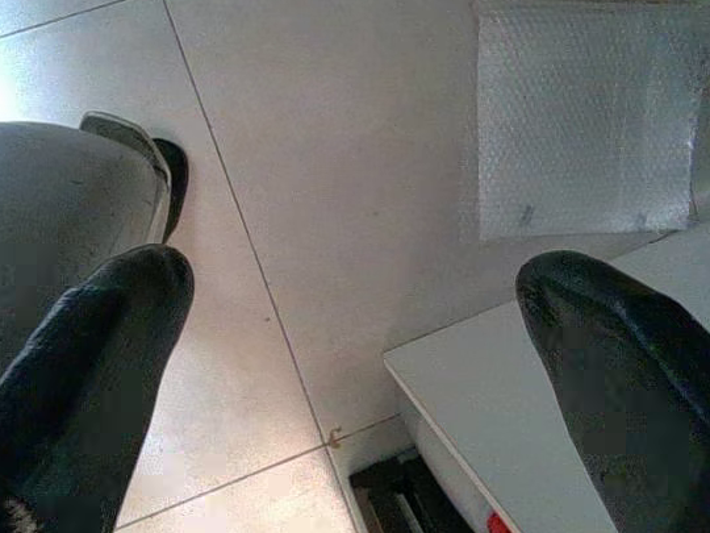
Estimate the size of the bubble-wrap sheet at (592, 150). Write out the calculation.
True size ~ 26.0 cm
Edges: (592, 4), (592, 230)
Size in the image = 230 - 4 = 226 px
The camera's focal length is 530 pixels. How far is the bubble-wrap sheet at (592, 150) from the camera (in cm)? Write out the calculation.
Depth = focal length * true size / size in the image = 530 * 26.0 / 226 = 61.0 cm
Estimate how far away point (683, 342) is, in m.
0.067
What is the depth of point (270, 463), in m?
0.671
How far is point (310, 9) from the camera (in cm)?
57.0
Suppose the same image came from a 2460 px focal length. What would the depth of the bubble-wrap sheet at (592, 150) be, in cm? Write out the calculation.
Depth = focal length * true size / size in the image = 2460 * 26.0 / 226 = 283.0 cm
